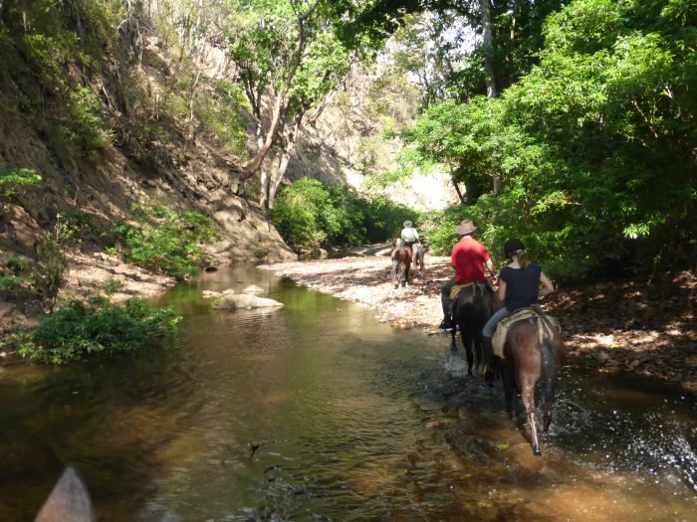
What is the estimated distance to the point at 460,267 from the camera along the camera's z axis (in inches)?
342

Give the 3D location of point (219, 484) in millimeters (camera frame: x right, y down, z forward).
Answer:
(-1179, 2048, 5027)

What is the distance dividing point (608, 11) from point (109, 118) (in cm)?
2177

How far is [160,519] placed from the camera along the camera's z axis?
14.5 feet

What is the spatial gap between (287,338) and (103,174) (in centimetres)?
1577

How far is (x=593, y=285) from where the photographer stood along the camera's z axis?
1292 centimetres

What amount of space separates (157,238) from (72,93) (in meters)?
6.27

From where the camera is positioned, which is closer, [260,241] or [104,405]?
[104,405]

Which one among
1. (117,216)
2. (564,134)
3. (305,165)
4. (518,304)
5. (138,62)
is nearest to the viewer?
(518,304)

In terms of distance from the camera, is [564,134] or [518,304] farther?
[564,134]

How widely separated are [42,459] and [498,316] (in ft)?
17.9

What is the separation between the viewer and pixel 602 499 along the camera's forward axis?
4676 mm

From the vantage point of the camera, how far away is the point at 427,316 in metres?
13.5

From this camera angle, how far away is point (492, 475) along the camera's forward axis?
5.15 metres

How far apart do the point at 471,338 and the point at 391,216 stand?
4420 centimetres

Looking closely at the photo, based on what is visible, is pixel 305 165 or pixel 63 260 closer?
pixel 63 260

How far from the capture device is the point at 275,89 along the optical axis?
35.7 meters

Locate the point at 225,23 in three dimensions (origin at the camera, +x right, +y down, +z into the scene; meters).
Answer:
(-7.26, -14.05, 32.47)

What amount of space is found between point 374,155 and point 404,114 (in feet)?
32.6

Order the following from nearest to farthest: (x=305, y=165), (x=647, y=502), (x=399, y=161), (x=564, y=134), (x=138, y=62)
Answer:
(x=647, y=502) < (x=564, y=134) < (x=399, y=161) < (x=138, y=62) < (x=305, y=165)

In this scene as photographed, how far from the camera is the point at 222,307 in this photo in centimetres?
1462

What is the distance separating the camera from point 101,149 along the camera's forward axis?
2367 centimetres

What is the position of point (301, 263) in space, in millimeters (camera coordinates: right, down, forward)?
(-2552, 161, 29672)
